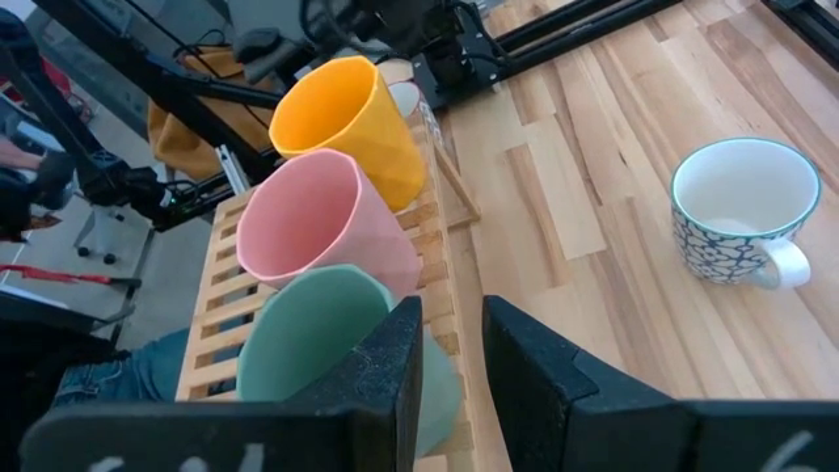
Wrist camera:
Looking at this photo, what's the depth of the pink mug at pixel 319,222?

About 29 cm.

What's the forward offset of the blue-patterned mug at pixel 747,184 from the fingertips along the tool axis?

About 22 cm.

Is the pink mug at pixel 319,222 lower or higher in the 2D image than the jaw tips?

Higher.

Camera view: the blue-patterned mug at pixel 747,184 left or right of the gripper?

Right.

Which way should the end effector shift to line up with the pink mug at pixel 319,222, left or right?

Left.

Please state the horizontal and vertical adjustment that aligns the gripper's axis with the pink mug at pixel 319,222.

Left: 8 cm, down: 4 cm.

